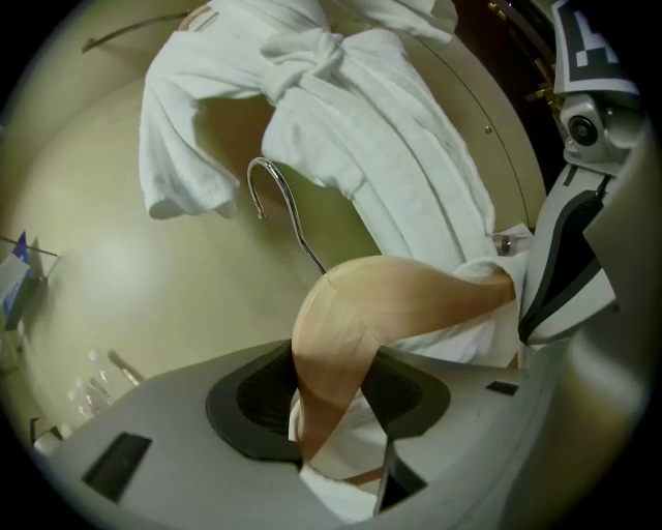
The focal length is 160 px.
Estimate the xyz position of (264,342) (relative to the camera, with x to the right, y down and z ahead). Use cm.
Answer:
(-14.4, 17.4, 31.1)

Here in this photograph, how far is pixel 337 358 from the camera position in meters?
0.075

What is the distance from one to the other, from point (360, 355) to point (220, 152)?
51.6 centimetres

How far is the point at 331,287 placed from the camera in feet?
0.287

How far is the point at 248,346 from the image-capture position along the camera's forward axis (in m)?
0.295

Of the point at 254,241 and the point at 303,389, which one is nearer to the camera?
the point at 303,389

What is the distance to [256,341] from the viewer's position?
11.95 inches

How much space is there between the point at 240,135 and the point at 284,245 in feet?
1.197

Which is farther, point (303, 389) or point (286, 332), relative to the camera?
point (286, 332)

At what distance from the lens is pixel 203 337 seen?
0.254 m

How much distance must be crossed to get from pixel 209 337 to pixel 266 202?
33.5 cm

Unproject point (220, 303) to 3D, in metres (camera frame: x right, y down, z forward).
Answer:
(-0.226, 0.083, 0.283)

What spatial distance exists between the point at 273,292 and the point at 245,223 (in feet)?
0.565

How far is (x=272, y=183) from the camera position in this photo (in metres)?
0.369

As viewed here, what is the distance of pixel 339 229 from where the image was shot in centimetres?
44.7

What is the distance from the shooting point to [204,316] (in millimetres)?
263

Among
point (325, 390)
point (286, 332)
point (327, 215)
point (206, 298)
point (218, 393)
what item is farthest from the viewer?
point (327, 215)

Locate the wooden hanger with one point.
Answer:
[414,290]
